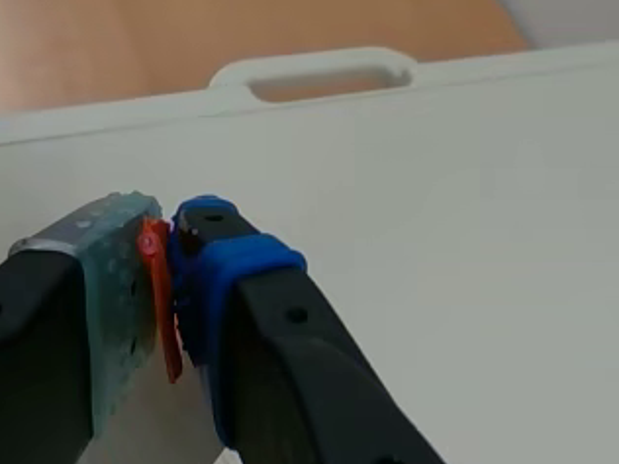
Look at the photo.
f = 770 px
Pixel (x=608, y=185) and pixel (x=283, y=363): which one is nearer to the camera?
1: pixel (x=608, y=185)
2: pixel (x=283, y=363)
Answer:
2
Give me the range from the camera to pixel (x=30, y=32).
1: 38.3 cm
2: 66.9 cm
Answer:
2
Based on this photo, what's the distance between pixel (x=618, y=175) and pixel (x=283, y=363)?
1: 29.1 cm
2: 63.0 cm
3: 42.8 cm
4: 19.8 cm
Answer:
3
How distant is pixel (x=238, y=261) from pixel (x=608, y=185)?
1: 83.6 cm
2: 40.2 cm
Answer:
2
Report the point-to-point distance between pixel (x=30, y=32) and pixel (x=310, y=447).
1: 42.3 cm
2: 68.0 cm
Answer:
2
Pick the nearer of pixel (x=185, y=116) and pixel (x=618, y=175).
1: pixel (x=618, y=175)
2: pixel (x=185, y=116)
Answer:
2
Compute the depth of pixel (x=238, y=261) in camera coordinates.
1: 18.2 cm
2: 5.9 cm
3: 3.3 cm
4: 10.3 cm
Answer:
4
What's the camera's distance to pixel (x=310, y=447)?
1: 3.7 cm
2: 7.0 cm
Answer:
2
